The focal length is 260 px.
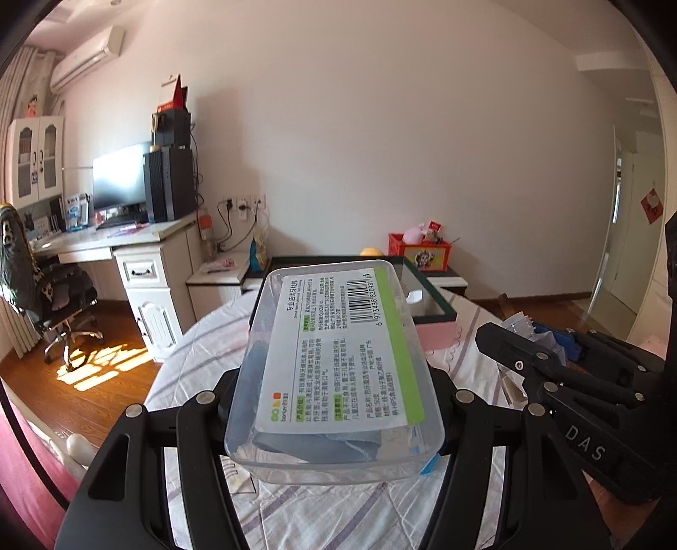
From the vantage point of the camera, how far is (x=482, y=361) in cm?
31.1

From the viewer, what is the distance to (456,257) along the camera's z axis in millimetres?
1635

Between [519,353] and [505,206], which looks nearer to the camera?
[519,353]

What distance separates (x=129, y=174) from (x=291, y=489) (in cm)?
167.8

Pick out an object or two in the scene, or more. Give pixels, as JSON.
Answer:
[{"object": "clear plastic case", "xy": [334, 363]}]

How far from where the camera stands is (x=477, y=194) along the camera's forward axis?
1470 millimetres

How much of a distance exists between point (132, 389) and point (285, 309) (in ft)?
4.724

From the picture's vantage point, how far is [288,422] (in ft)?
0.210

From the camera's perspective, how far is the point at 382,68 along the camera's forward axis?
113.7cm

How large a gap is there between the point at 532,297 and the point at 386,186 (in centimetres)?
169.0

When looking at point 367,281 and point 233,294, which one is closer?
point 367,281

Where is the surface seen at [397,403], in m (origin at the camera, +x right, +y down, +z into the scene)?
(0.018, 0.035, 0.065)

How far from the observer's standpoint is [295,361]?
0.261ft

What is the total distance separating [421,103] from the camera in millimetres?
1232

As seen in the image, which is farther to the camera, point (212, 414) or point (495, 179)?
point (495, 179)

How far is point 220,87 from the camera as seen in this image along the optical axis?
1108 millimetres

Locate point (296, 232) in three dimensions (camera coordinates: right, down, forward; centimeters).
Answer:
(-20.8, -26.6, 149.4)

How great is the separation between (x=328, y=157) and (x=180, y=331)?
1.201 m
